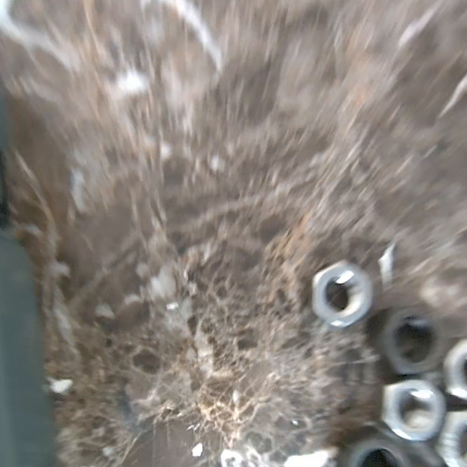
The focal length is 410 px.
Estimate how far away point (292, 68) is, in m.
0.177
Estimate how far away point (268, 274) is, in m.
0.165
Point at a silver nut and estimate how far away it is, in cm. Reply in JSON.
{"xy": [411, 399], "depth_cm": 15.8}
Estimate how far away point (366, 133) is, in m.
0.175
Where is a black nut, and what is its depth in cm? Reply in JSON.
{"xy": [407, 345], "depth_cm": 15.8}
